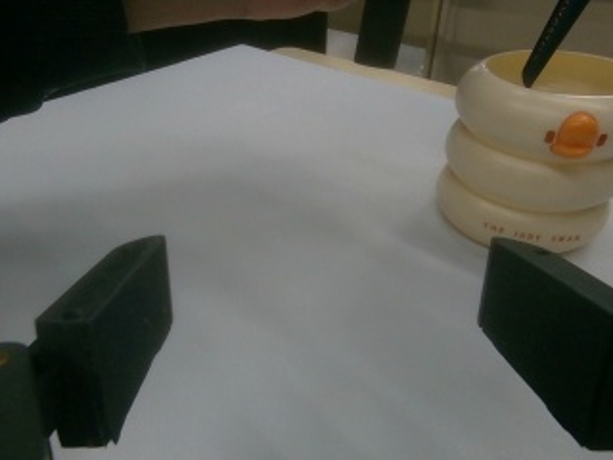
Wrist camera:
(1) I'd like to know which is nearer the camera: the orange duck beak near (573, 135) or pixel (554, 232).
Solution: the orange duck beak near (573, 135)
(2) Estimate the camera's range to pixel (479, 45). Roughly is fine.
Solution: roughly 136 centimeters
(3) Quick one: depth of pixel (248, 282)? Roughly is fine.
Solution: roughly 25 centimeters
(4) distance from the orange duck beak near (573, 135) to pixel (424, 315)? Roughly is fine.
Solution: roughly 12 centimeters
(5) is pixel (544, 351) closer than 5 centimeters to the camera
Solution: nope
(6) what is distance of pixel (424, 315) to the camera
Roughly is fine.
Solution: roughly 23 centimeters
